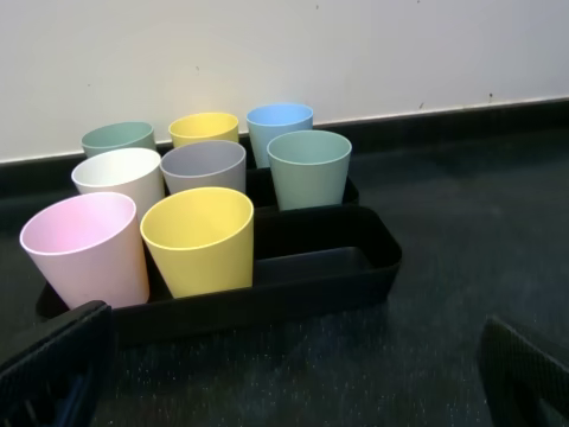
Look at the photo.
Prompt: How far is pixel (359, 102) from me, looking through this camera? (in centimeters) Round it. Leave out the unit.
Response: 50

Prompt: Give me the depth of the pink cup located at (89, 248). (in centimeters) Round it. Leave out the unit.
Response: 23

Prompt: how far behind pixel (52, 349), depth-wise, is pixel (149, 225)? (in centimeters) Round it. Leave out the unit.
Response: 17

